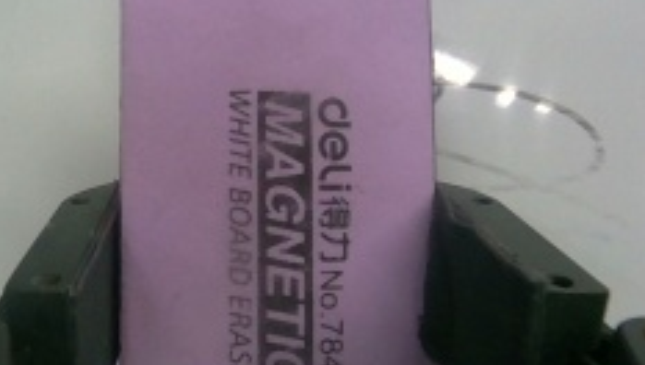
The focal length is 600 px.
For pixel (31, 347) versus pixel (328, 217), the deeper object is pixel (328, 217).
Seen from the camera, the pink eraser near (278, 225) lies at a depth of 9.1 cm.
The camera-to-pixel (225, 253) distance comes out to 8.9 cm.
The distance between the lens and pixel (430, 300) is 9.6 cm.
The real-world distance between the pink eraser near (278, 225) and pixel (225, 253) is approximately 0.9 cm.
